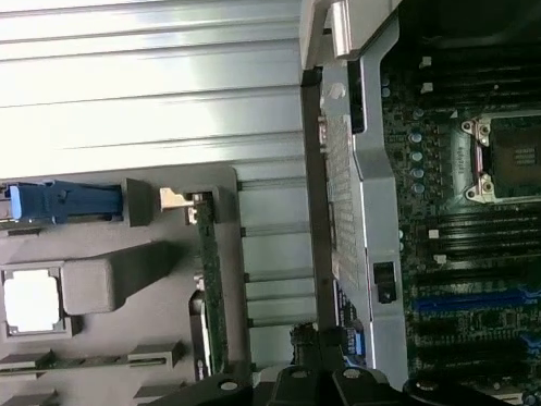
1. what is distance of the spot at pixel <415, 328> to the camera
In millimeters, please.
Around 346 mm.
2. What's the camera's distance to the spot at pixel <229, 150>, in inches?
Close to 14.6 in.
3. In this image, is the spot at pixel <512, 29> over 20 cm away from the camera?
Yes
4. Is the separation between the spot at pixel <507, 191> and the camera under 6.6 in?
No
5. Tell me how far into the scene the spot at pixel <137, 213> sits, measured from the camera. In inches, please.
About 13.5 in.
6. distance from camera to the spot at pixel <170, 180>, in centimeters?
I'd estimate 37.0 cm.
